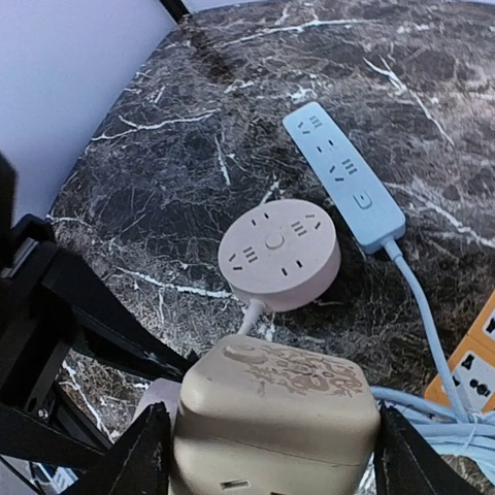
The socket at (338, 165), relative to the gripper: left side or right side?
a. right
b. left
a
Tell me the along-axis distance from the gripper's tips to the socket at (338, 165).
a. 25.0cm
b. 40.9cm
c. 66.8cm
a
